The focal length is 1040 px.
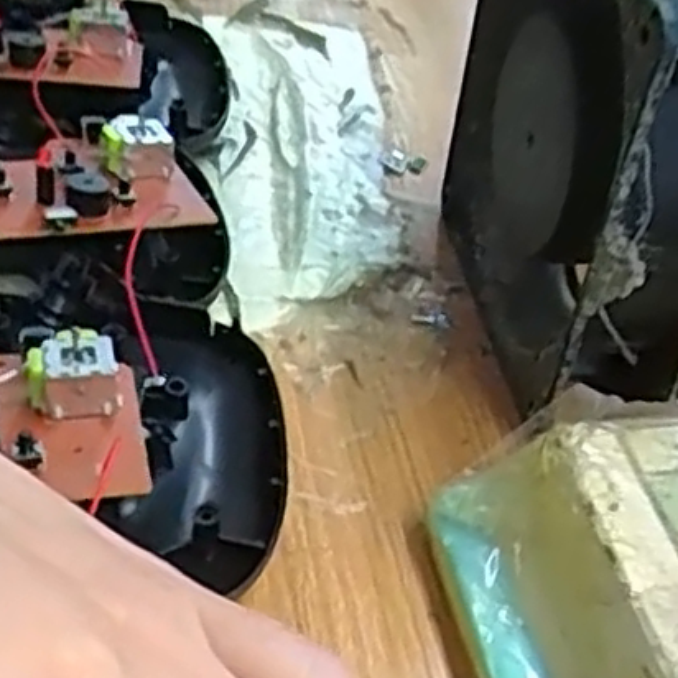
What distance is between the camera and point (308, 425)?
0.284m

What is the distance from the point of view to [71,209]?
11.65 inches

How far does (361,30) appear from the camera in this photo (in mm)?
479

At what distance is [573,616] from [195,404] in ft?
0.368

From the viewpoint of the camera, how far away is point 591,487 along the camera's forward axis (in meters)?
0.222

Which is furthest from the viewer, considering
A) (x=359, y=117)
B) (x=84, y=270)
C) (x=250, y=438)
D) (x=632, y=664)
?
(x=359, y=117)

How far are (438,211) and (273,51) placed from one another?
0.388 feet

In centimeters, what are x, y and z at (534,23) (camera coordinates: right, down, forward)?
(5.3, -8.5, 28.7)

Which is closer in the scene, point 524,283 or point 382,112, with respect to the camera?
point 524,283

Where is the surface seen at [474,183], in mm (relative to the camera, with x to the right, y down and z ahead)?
(46, -52, 350)

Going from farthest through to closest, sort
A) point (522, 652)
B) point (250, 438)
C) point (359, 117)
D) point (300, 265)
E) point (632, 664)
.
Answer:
point (359, 117) → point (300, 265) → point (250, 438) → point (522, 652) → point (632, 664)

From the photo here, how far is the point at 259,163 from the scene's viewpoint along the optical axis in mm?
381

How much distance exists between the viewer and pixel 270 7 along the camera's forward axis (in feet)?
1.526

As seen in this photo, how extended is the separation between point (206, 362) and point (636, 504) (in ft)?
0.395

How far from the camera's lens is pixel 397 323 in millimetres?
323

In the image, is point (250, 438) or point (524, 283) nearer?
point (250, 438)

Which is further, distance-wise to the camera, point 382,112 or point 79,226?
point 382,112

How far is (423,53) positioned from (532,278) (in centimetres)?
17.2

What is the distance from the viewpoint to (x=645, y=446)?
23.4cm

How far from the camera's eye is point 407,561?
25.1 cm

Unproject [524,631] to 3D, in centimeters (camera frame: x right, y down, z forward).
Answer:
(4.1, 6.5, 22.3)

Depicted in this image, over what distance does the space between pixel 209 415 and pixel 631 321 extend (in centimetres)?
11.4
